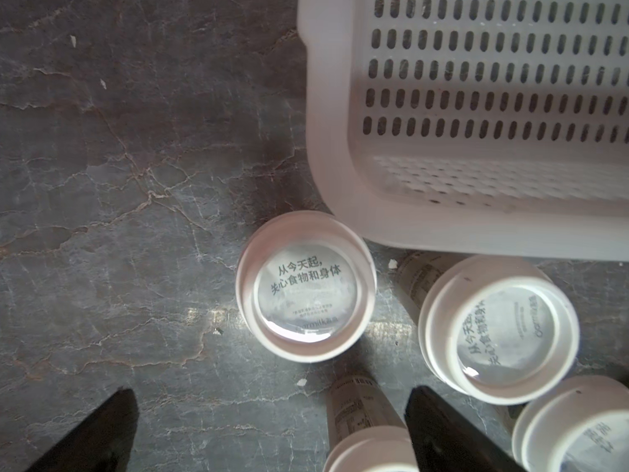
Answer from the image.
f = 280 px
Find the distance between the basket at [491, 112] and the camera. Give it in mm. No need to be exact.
185
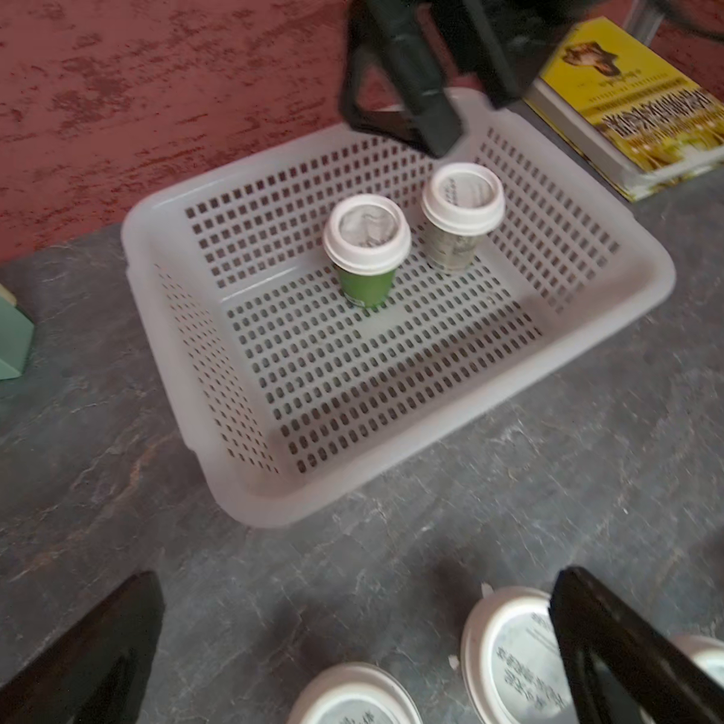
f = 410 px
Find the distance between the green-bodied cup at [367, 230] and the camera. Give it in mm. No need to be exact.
346
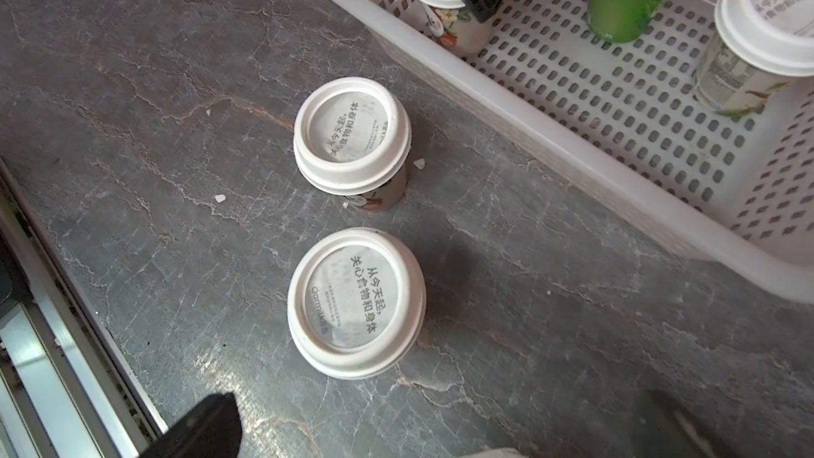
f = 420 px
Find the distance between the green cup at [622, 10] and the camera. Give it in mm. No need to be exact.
305
